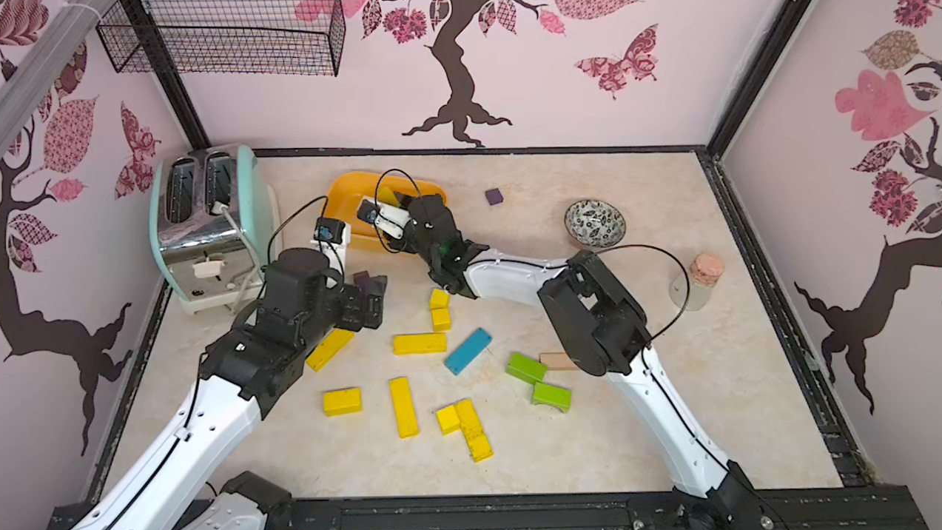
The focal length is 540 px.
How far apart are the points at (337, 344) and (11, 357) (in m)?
0.446
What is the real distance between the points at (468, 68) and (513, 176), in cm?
25.5
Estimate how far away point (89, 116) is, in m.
0.868
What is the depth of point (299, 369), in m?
0.574
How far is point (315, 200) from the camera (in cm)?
57.9
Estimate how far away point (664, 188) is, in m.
1.175
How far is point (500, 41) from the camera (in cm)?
107.3
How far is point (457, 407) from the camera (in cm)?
84.9
